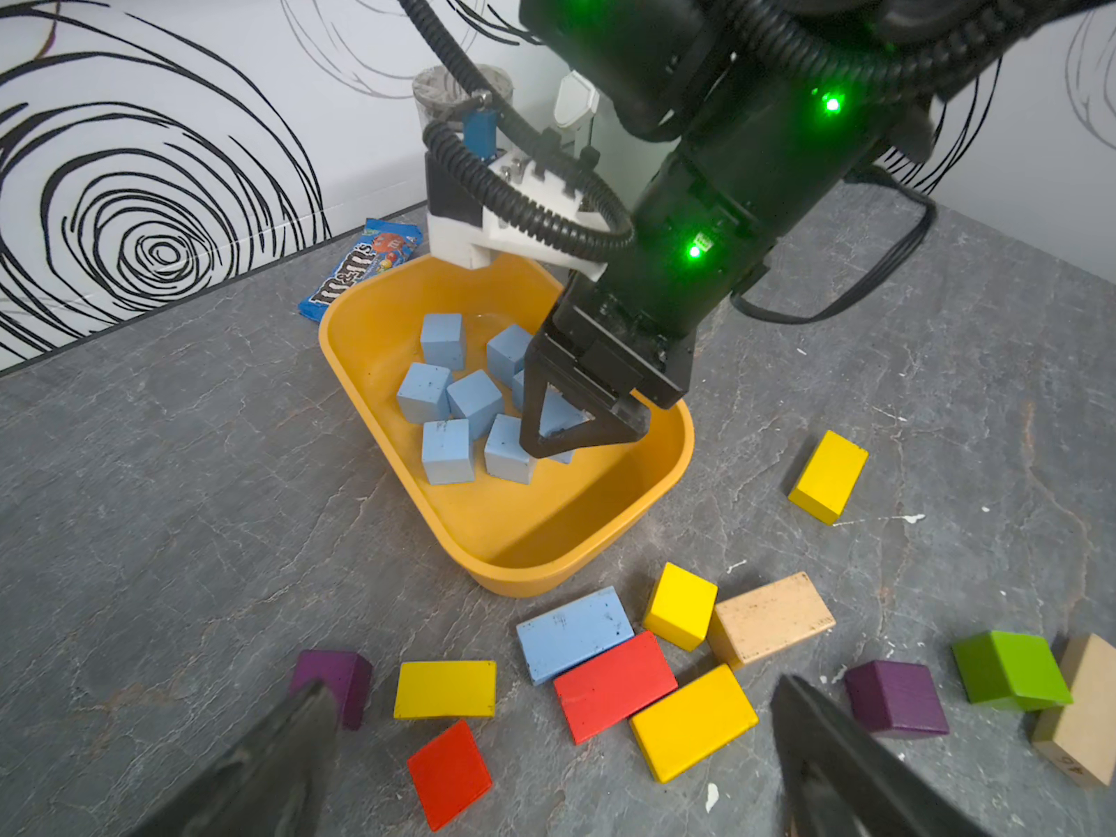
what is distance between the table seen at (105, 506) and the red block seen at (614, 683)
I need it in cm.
33.8 cm

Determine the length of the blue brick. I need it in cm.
6.0 cm

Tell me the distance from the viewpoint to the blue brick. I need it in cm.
25.5 cm

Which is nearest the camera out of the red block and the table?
the red block

